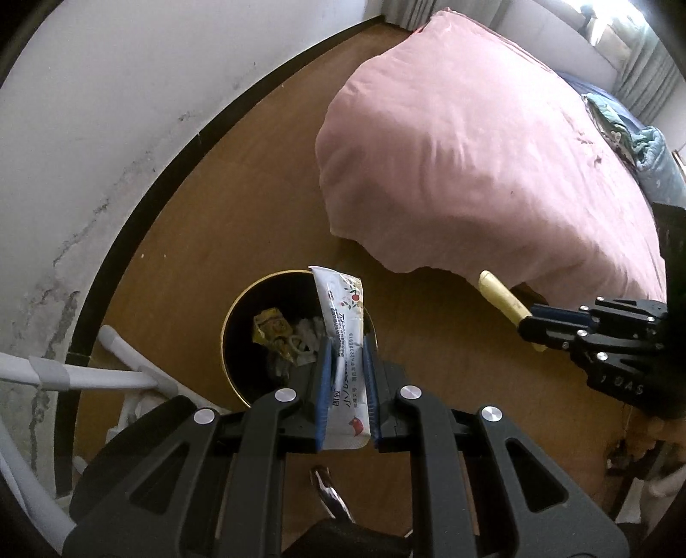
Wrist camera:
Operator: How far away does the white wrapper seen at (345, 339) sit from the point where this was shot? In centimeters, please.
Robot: 11.2 cm.
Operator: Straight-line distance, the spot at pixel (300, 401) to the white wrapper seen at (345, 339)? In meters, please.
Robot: 0.042 m.
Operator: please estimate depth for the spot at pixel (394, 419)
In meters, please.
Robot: 0.068 m.
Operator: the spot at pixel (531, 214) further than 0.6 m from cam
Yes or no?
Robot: No.
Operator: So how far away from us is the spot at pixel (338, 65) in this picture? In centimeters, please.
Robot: 105.6 cm.
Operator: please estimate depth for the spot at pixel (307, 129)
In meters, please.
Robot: 0.849 m.
